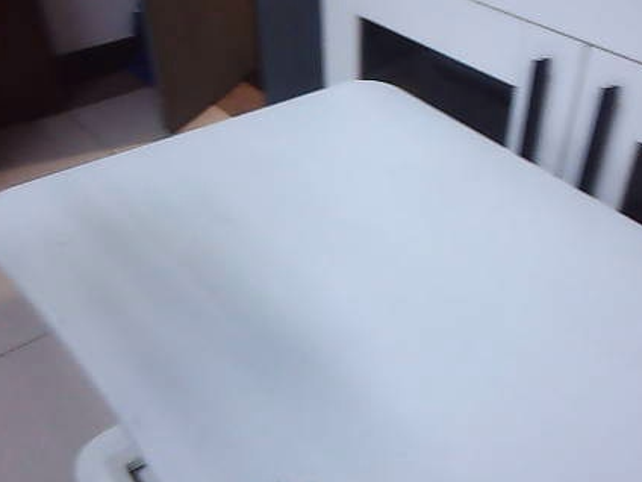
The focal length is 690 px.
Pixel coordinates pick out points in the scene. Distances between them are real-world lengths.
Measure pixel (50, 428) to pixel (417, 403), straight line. Roughly 1.071 meters.
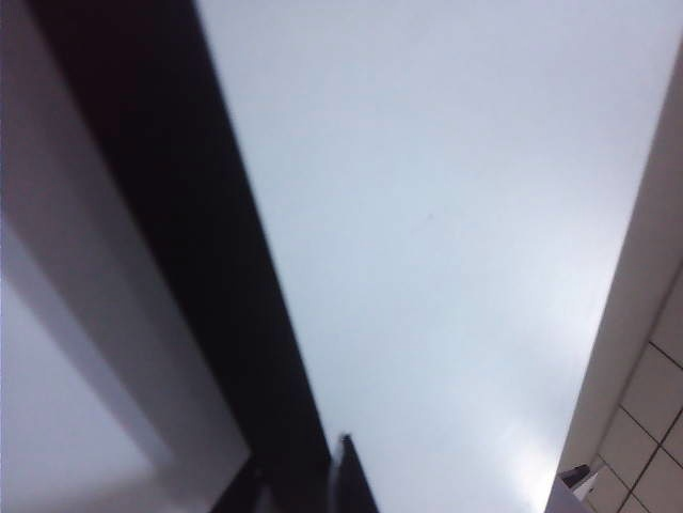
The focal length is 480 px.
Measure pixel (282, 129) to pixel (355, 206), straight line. Roughly 0.022 meters.
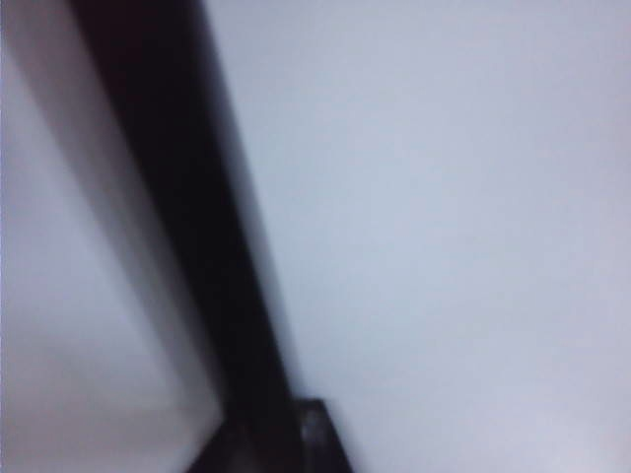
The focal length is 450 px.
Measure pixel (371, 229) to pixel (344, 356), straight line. Roughly 0.033 meters.
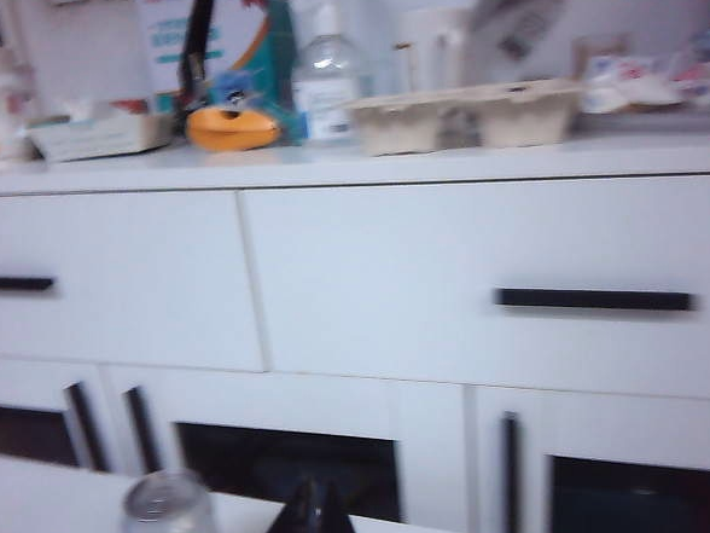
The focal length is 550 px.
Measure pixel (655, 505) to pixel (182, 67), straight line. Roughly 0.777 meters.
